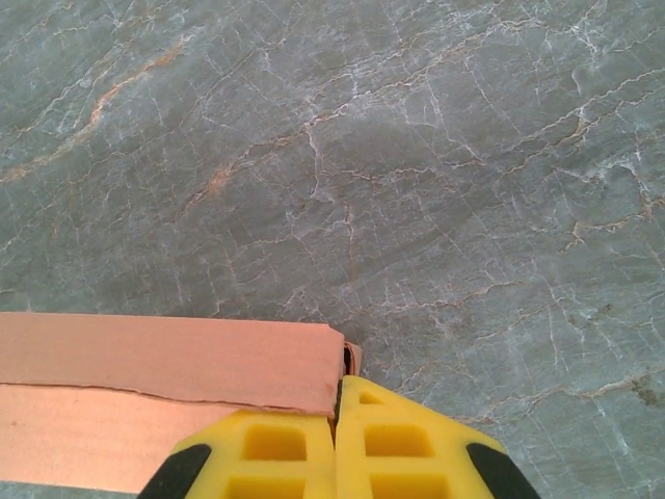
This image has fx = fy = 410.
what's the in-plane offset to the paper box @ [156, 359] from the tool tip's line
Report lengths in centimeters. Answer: 4.6 cm to the left; 0.3 cm up
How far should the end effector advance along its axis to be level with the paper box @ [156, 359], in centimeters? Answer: 1.0 cm
